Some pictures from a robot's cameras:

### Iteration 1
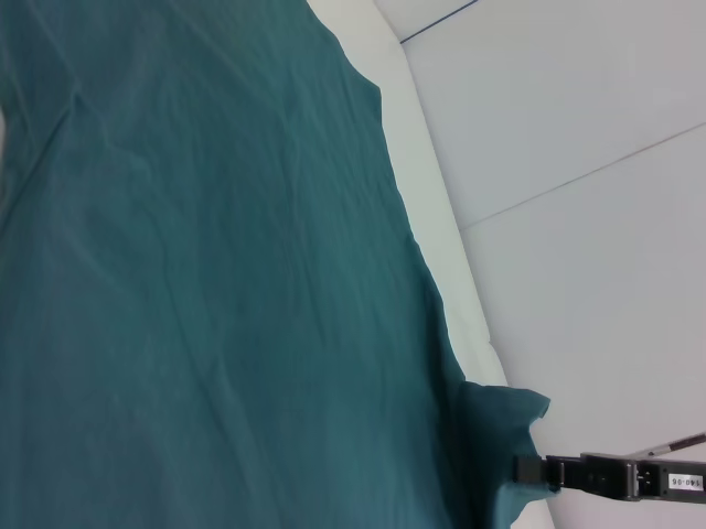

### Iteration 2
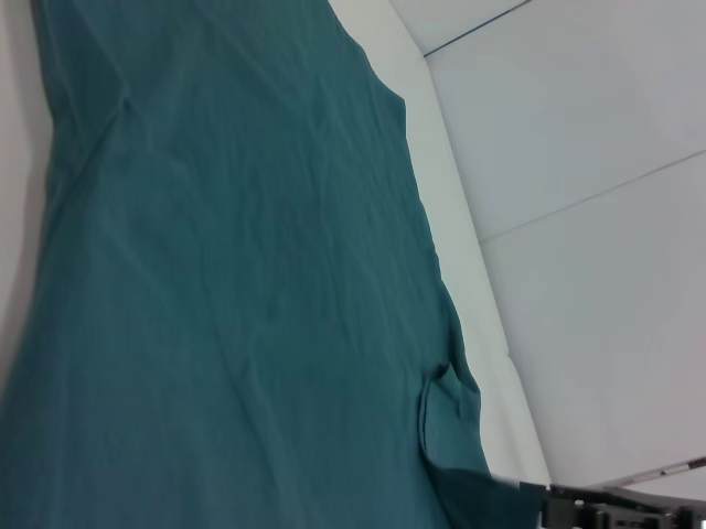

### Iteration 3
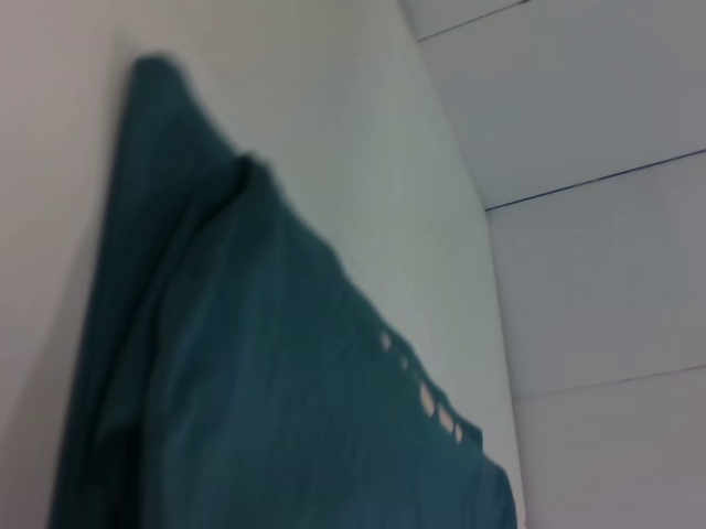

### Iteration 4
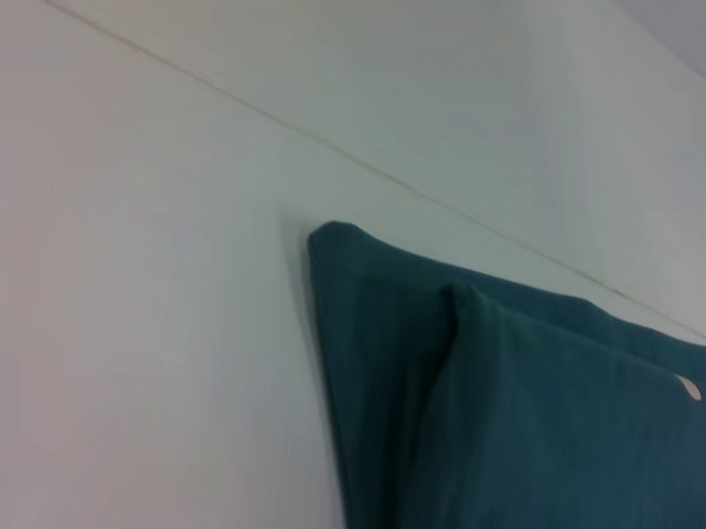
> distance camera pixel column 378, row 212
317 mm
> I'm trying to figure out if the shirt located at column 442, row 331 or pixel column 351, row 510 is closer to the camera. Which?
pixel column 351, row 510
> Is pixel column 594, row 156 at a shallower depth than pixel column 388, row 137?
no
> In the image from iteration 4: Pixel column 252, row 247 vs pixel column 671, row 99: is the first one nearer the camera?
yes
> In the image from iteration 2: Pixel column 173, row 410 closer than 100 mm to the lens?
no
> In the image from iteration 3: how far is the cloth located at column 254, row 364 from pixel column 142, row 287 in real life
77 mm
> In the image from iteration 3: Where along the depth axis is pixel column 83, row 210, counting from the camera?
236 mm
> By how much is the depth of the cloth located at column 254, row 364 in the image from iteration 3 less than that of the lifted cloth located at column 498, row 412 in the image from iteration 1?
252 mm
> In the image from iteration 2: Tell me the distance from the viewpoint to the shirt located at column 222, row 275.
336 mm
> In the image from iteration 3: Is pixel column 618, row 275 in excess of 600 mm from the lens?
yes
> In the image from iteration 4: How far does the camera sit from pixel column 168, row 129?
266 mm
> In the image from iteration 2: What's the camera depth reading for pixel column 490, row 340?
841 mm
